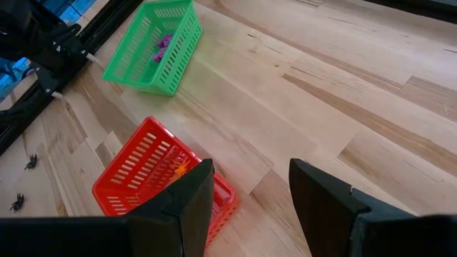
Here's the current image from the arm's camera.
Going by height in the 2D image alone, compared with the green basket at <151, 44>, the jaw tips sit lower.
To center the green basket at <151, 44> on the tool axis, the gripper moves 15.2 centimeters to the left and 5.1 centimeters up.
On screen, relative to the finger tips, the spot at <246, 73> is higher.
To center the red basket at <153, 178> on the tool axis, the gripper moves 11.6 centimeters to the left and 11.5 centimeters down.
